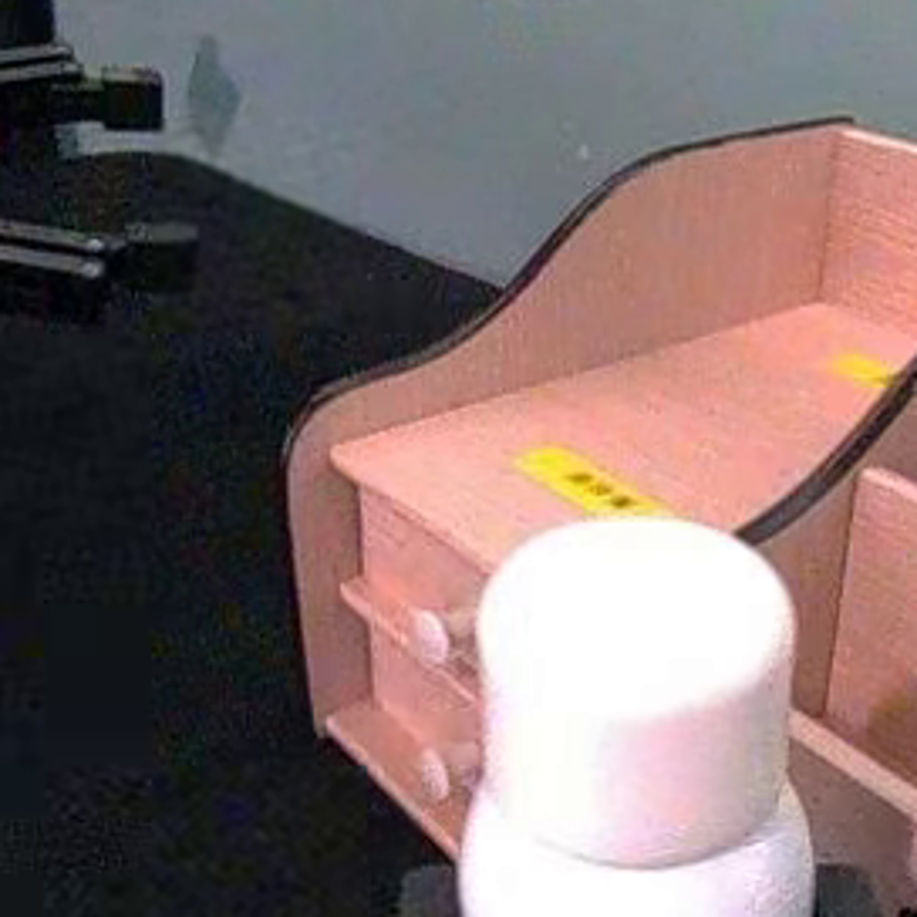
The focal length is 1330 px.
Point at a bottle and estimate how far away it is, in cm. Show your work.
Pixel: (638, 864)
Opposite edges: (458, 865), (809, 848)
Span in pixels = √((809 − 458)² + (865 − 848)²) = 351 px
Actual span ≈ 3.8 cm
Distance from the camera = focal length × actual span ÷ span in pixels = 1330 × 3.8 ÷ 351 = 14.4 cm
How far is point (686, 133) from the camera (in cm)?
54.6
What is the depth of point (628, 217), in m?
0.347
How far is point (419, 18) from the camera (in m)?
0.653
